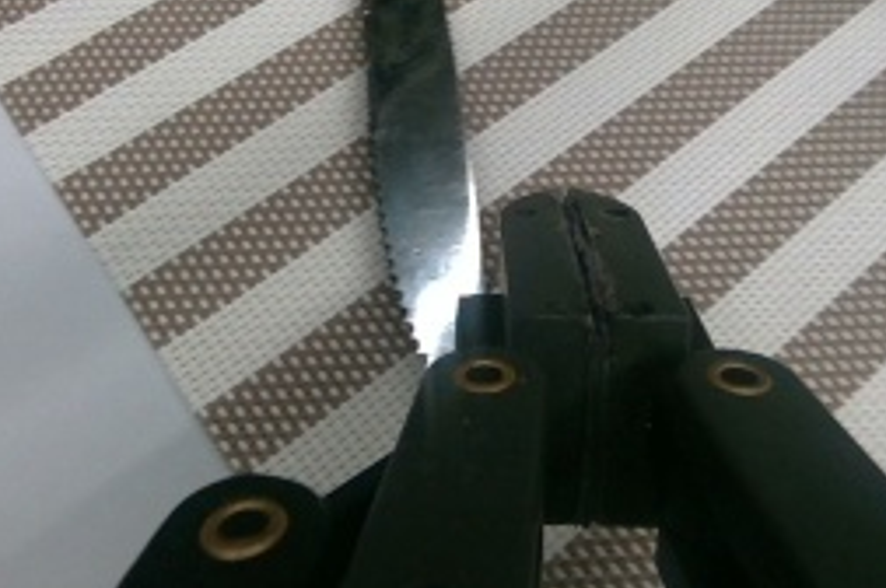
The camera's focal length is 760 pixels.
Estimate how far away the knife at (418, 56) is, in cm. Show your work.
Actual size ≈ 1.4 cm
Endpoints: (368, 64), (451, 51)
Size in pixels = √((451 − 368)² + (64 − 51)²) = 84 px
Distance from the camera = focal length × actual size ÷ size in pixels = 760 × 1.4 ÷ 84 = 12.7 cm
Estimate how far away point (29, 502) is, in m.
0.101
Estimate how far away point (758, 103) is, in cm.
13.2
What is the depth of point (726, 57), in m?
0.135
